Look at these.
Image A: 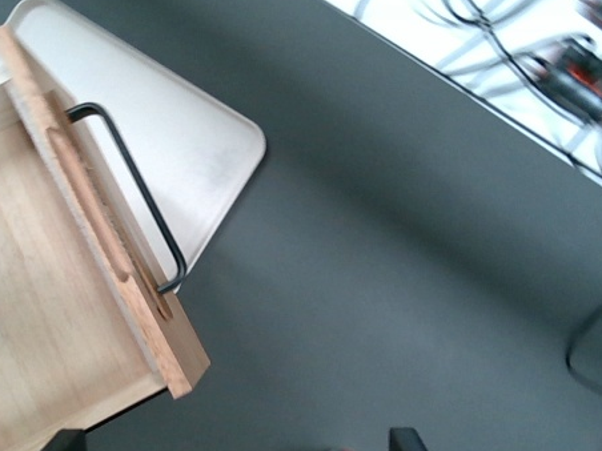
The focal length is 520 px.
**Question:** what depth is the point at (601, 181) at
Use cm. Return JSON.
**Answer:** {"result_cm": 69.6}

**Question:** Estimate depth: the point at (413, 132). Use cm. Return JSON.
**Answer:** {"result_cm": 68.7}

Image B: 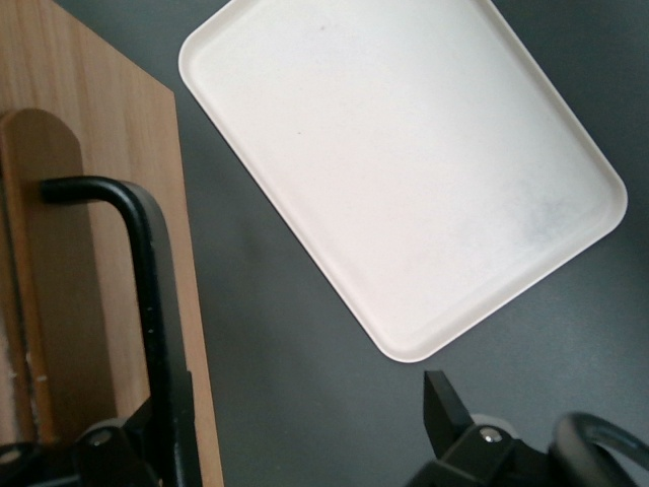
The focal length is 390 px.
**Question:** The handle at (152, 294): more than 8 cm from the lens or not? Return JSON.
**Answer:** {"result": true}

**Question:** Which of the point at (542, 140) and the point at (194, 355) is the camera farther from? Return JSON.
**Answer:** {"result": "point at (542, 140)"}

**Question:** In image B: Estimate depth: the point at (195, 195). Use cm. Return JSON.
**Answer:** {"result_cm": 38.7}

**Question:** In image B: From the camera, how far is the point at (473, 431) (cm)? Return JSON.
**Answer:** {"result_cm": 10.0}

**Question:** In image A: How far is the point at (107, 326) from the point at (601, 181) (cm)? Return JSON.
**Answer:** {"result_cm": 63.4}

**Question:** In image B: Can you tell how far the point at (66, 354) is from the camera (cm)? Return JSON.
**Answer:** {"result_cm": 11.7}

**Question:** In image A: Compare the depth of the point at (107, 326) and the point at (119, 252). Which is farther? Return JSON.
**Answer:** {"result": "point at (107, 326)"}

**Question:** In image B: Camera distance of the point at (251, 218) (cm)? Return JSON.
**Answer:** {"result_cm": 38.5}

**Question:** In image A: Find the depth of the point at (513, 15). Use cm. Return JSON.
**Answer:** {"result_cm": 70.7}

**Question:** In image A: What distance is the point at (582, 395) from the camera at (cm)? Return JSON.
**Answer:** {"result_cm": 67.1}

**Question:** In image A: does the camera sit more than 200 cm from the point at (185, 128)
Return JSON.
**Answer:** {"result": false}

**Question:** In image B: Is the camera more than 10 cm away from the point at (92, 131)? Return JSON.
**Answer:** {"result": true}

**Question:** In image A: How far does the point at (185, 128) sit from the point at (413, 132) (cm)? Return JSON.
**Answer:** {"result_cm": 29.6}

